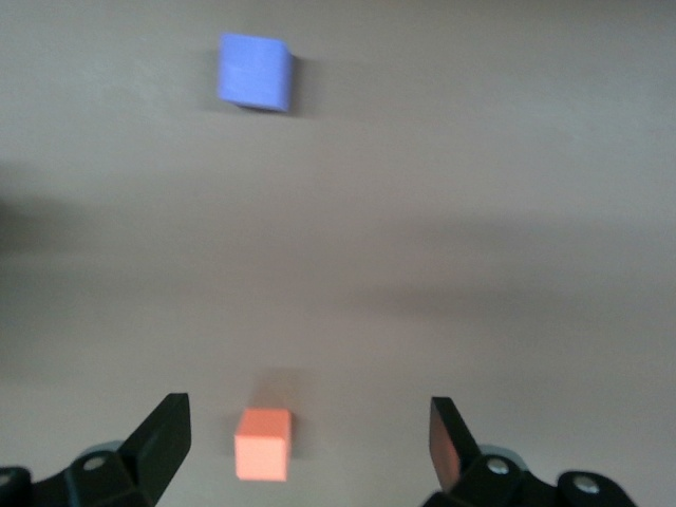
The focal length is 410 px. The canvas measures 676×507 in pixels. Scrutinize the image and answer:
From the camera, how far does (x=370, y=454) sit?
0.581 meters

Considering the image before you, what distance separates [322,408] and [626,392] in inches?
16.50

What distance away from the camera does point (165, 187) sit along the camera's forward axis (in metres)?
0.478

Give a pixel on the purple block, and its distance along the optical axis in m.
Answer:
(254, 72), 0.394 m

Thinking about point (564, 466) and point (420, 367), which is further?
point (564, 466)

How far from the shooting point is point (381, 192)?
1.582 feet

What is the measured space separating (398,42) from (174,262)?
0.364 meters

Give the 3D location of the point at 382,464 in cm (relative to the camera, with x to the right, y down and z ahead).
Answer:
(6.1, 30.1, 58.6)

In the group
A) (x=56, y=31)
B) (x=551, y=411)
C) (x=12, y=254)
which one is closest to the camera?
(x=56, y=31)

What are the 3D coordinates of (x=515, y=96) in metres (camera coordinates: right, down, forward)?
(0.196, -0.178, 0.454)

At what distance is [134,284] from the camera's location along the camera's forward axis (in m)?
0.510

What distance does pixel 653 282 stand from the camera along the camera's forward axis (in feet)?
1.689

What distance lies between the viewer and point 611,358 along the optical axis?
0.543 m

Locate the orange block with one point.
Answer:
(262, 444)

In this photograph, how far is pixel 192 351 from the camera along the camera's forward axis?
1.756 feet

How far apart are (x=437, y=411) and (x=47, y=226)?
1.743 feet

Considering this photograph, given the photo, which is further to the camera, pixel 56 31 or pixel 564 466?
pixel 564 466

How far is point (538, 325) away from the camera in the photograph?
52.9 centimetres

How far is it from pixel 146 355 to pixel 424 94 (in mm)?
475
